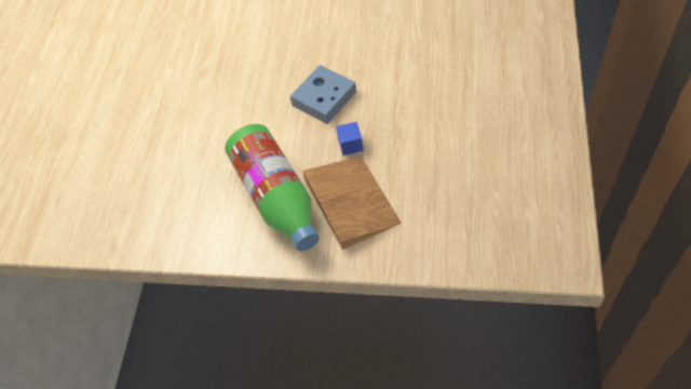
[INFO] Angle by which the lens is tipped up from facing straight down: 34 degrees
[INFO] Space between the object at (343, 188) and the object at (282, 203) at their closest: 9 millimeters
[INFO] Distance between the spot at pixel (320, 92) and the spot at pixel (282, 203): 204 millimeters
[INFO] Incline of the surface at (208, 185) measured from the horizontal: 0 degrees
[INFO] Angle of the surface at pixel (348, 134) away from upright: 89 degrees
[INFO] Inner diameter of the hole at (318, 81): 16 millimeters
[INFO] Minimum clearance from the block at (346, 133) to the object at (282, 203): 70 millimeters
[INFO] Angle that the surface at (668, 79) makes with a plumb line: 0 degrees
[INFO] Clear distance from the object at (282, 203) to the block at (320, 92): 67 millimeters
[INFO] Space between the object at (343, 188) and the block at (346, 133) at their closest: 7 millimeters
